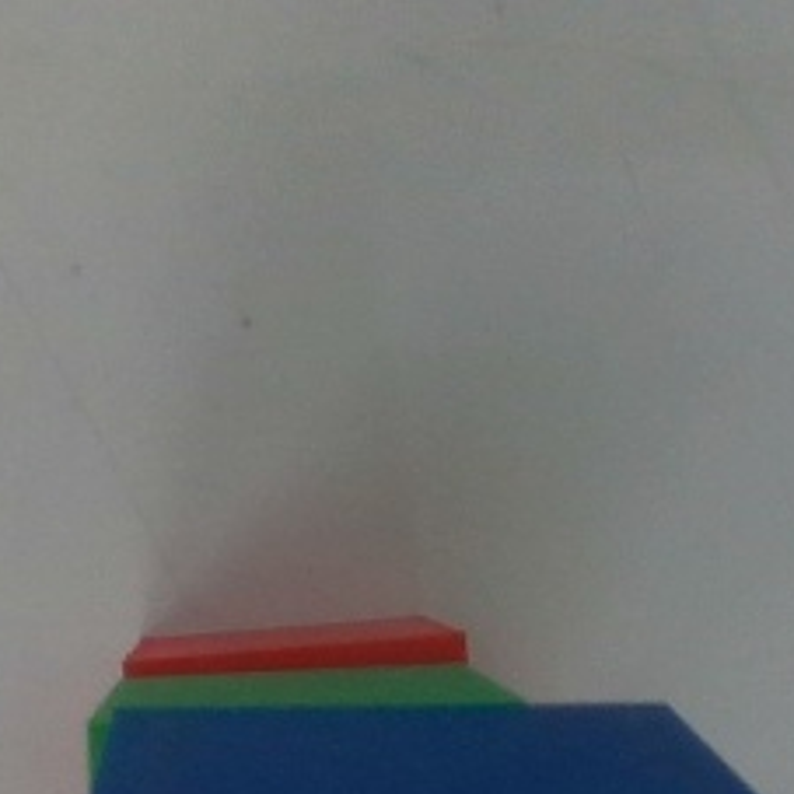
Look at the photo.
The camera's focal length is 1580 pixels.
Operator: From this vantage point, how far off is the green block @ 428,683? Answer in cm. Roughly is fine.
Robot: Around 26 cm
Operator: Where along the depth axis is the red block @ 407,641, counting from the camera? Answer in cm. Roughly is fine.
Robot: Around 27 cm
